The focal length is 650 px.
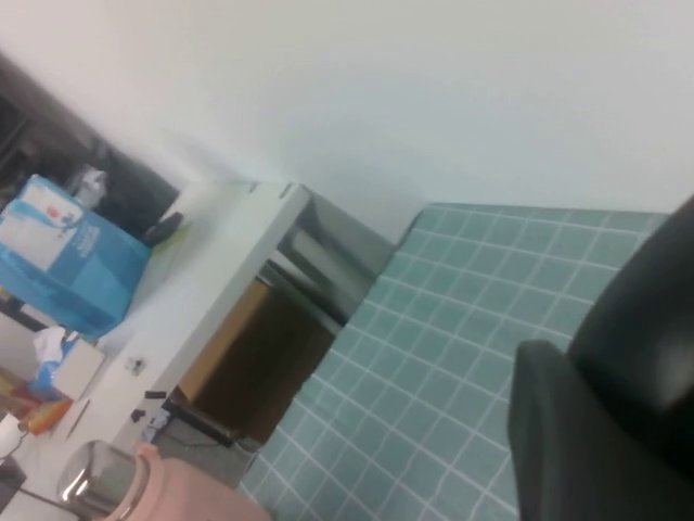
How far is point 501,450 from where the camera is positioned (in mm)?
626

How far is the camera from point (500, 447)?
630 mm
